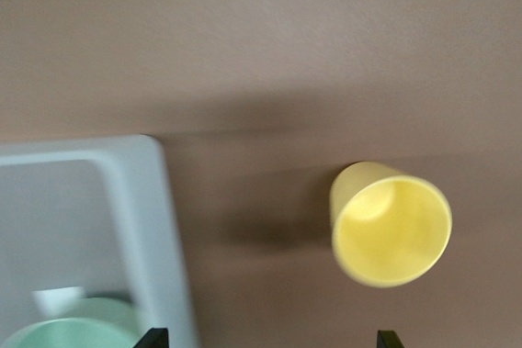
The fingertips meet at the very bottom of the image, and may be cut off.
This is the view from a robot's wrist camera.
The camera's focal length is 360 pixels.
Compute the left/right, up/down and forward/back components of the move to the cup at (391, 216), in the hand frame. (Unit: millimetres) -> 89 right, 38 up and 140 forward
